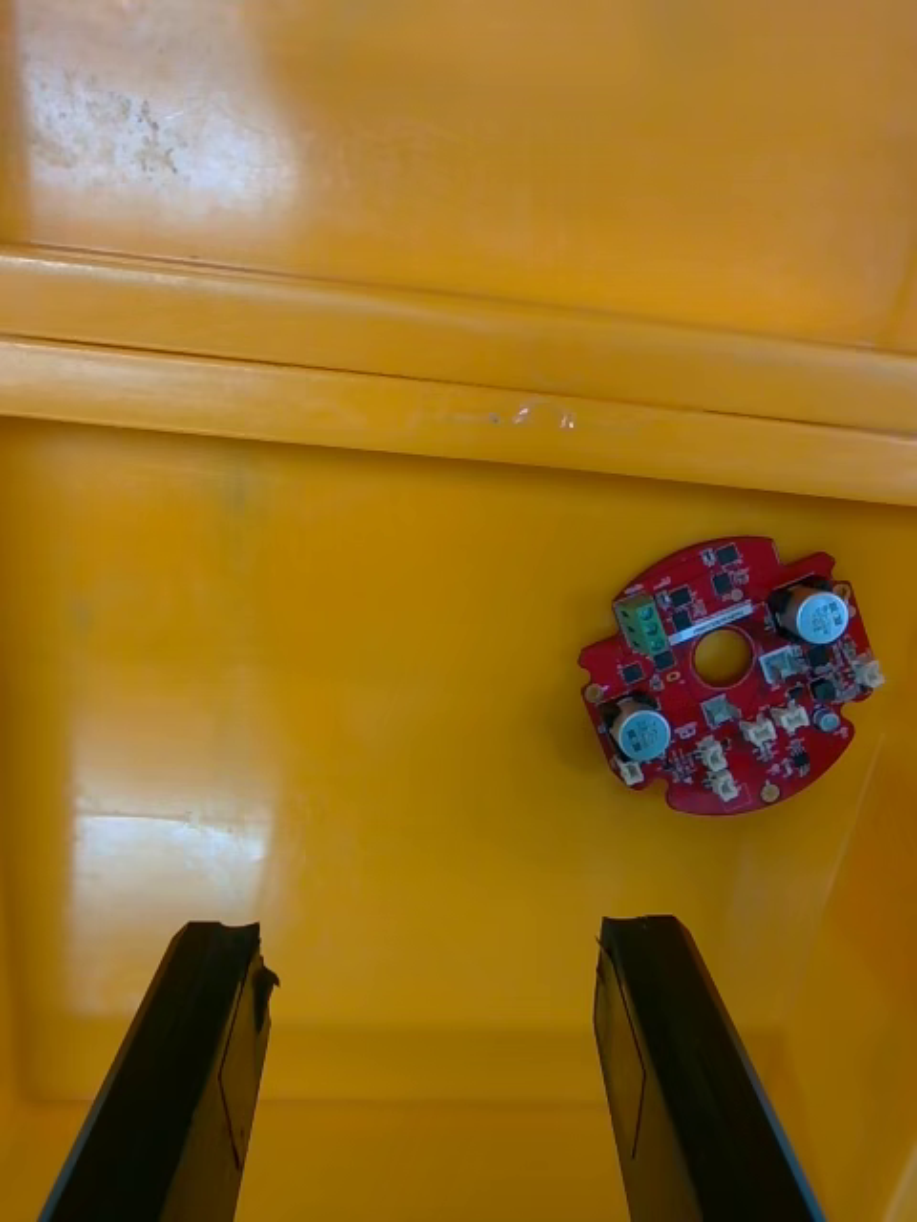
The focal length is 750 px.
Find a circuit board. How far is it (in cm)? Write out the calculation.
Position in the image: (726, 674)
Endpoints: (593, 723), (863, 629)
Span in pixels = √((863 - 593)² + (723 - 629)²) = 286 px
Actual span ≈ 8.9 cm
Distance = focal length × actual span / span in pixels = 750 × 8.9 / 286 = 23.3 cm
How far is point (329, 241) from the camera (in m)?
0.199
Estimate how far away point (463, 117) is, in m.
0.191
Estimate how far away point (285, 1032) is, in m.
0.285
